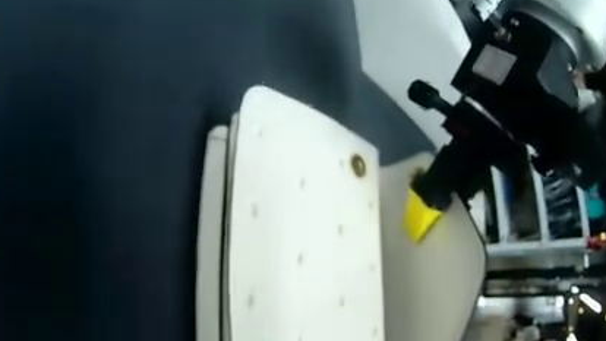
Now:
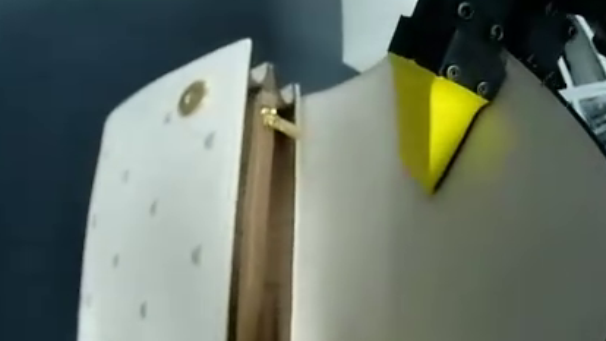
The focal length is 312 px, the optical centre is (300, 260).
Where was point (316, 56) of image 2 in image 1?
[343, 62]
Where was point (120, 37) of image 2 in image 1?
[186, 3]
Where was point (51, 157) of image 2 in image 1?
[115, 114]
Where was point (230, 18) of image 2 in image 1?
[279, 12]
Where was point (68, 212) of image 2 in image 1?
[137, 183]
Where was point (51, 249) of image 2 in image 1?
[116, 227]
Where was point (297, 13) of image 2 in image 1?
[326, 19]
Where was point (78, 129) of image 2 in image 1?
[147, 89]
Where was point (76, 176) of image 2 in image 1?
[147, 141]
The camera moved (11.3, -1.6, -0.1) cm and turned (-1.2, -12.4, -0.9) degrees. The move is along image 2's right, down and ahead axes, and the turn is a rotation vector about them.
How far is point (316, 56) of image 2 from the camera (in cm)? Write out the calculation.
Same point in image 1: (343, 62)
Lens distortion: too large to triangulate
Depth ~ 32.3 cm
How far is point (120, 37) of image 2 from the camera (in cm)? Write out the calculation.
Same point in image 1: (186, 3)
Lens distortion: too large to triangulate
Depth ~ 19.4 cm
